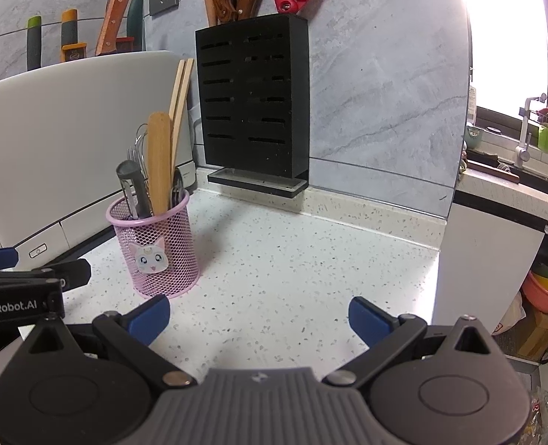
Q: How long would a straight line from the spot at (372, 248) to the spot at (411, 332) be (centimetres)? Tell me briefly.
A: Straight line: 28.9cm.
Q: When you look at this picture and think about how far things are from the camera, which would you say is nearer, the spot at (285, 65) or the spot at (411, 332)? Tell me briefly.
A: The spot at (411, 332), it seems.
Q: The spot at (60, 197) vs the spot at (149, 125), which is nearer the lens? Tell me briefly.
A: Closer: the spot at (149, 125)
Q: depth from camera for the spot at (351, 229)
In centimetres, please. Tell me briefly.
A: Estimated at 39.6cm.
Q: How far back from the lens is the spot at (372, 248) (centimetres)? Tell me briefly.
A: I'd estimate 35.3cm.
Q: Less than 16cm between the lens and the spot at (303, 354)? Return a boolean.
A: false
Q: How far from the spot at (285, 65) is the spot at (149, 125) (centimetres)? Tell me briefly.
A: Around 18.0cm.
